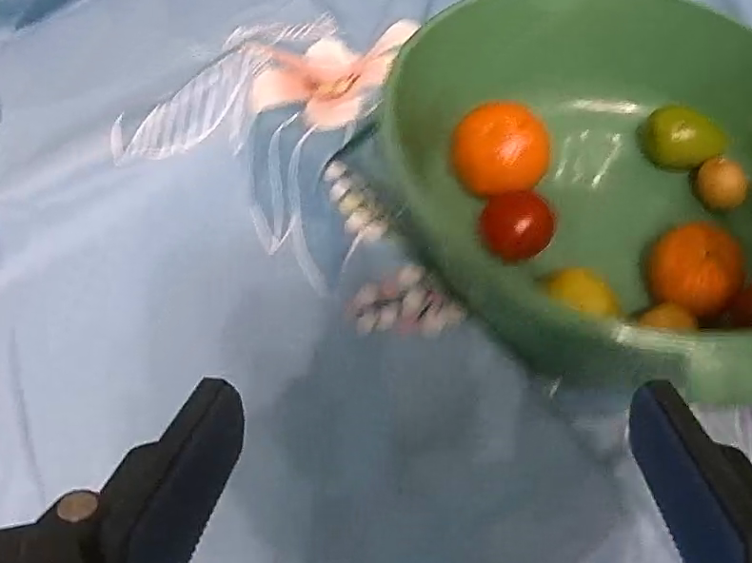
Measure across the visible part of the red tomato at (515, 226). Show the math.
True size ≈ 3.3 cm
Endpoints: (479, 226), (555, 226)
Apparent size = 555 - 479 = 76 px
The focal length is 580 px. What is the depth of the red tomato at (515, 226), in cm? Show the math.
Depth = focal length * true size / apparent size = 580 * 3.3 / 76 = 25.2 cm
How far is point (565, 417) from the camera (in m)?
0.182
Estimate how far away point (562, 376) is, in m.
0.192
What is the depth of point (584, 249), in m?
0.259
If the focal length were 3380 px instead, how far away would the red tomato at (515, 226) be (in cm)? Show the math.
Depth = focal length * true size / apparent size = 3380 * 3.3 / 76 = 146.8 cm
